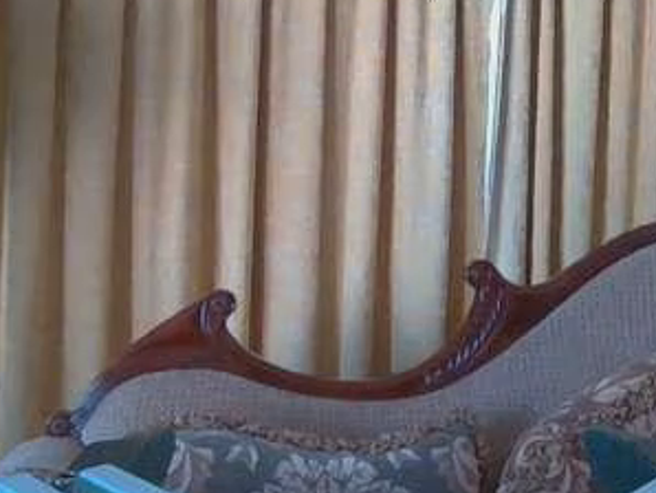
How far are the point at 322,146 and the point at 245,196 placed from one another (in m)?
0.25

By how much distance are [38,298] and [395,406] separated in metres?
1.10

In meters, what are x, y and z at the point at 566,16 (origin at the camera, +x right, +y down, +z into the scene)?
(0.674, -0.650, 2.437)

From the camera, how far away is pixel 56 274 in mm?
2354

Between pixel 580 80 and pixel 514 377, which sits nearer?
pixel 514 377

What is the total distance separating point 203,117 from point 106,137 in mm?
264

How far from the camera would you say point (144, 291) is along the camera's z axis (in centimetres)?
236.7

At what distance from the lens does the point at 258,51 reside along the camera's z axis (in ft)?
7.69

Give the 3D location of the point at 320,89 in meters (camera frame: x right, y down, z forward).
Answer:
(-0.021, -0.428, 2.359)

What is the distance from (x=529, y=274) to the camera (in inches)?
95.14

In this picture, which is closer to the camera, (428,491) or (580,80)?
(428,491)

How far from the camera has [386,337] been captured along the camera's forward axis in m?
2.42

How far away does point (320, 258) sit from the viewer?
2.38m

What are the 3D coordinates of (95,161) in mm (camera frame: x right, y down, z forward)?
(-623, -228, 2336)

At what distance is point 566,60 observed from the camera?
96.22 inches

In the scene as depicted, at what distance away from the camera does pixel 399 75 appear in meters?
2.38

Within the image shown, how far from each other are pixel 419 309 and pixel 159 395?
88.3 centimetres

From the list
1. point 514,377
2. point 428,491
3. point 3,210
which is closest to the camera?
point 428,491

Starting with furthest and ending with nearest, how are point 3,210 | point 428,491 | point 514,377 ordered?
point 3,210 → point 514,377 → point 428,491

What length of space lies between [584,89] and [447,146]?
443mm

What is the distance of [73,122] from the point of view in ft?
7.62

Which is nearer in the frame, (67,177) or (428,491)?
(428,491)

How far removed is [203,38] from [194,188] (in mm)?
403
